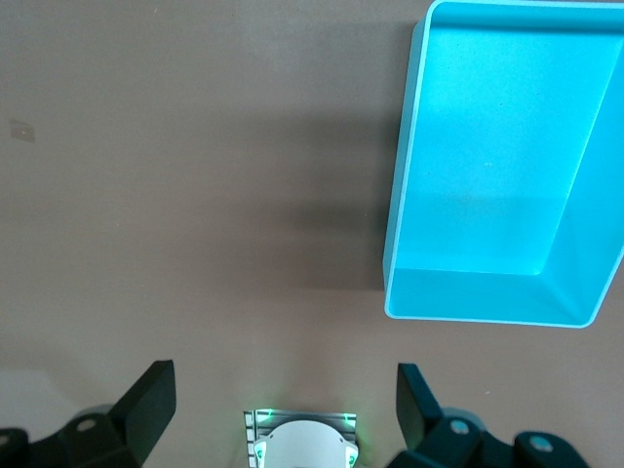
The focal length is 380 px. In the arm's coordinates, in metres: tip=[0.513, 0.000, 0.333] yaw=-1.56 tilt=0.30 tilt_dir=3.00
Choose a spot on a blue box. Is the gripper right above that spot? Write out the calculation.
Blue box: pixel (505, 223)
Where the gripper would land: (314, 175)
Error right in the picture ≈ 0.246 m
Error up in the picture ≈ -0.064 m
Picture right, in the arm's axes = (cos(yaw), sin(yaw)) = (cos(-1.56), sin(-1.56)) = (0.011, -1.000)
Picture up, in the arm's axes = (-sin(yaw), cos(yaw)) = (1.000, 0.011)
Move = error right · picture right + error up · picture up = 0.246 · (0.011, -1.000) + (-0.064) · (1.000, 0.011) = (-0.061, -0.247) m
Goal = tip + move = (0.513, 0.000) + (-0.061, -0.247) = (0.452, -0.247) m
Length of the move = √((-0.061)² + (-0.247)²) = 0.254 m
Lined up (within 0.02 m)? 0.254 ≥ 0.02, so no
